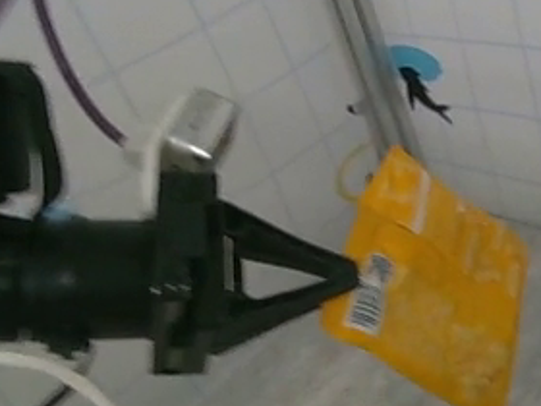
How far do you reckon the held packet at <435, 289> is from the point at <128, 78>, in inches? 14.6 inches
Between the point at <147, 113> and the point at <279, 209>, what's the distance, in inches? 7.0 inches
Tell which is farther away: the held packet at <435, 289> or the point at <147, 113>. the point at <147, 113>
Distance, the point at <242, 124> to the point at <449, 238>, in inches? 14.1 inches
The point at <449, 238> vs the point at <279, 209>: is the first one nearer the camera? yes
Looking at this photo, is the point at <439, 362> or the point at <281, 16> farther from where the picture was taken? the point at <281, 16>
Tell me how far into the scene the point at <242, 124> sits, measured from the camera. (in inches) 29.5 inches
